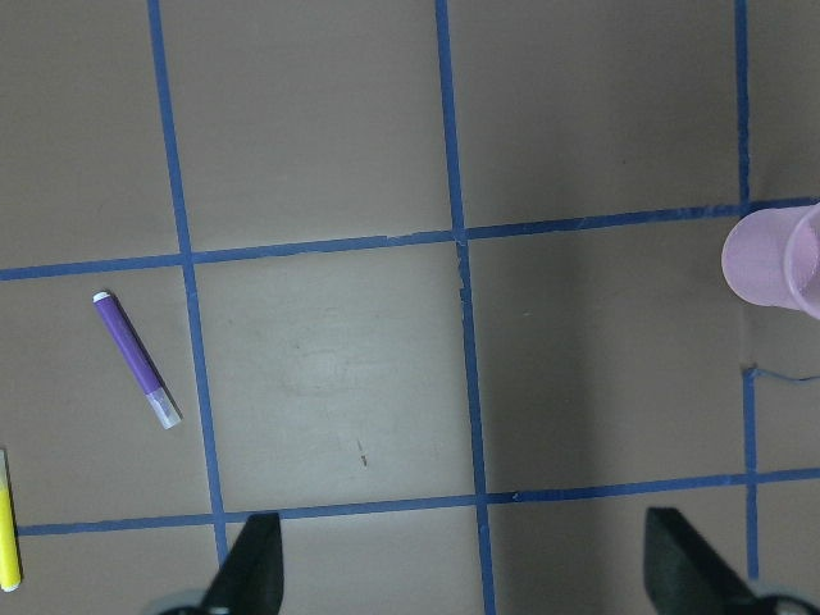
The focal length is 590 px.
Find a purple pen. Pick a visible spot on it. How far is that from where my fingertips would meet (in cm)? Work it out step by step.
Where the fingertips would meet: pixel (459, 522), depth ≈ 16.0 cm
Purple pen: pixel (109, 310), depth ≈ 52.3 cm
Forward = object depth - fingertip depth = 52.3 - 16.0 = 36.3 cm
Right of the fingertips ≈ -28.0 cm
Down from the fingertips ≈ -5.7 cm
Total distance = √(forward² + right² + down²) = √(36.3² + (-28.0)² + (-5.7)²) = 46.2 cm
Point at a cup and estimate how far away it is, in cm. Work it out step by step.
Pixel: (770, 259)
Edge pixels: (770, 209), (770, 305)
Apparent size = 305 - 209 = 96 px
Actual size ≈ 7.6 cm
Distance from the camera = focal length · actual size / apparent size = 590 · 7.6 / 96 = 46.7 cm
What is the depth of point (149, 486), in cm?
54.7
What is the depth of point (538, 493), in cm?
53.6
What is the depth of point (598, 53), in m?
0.493
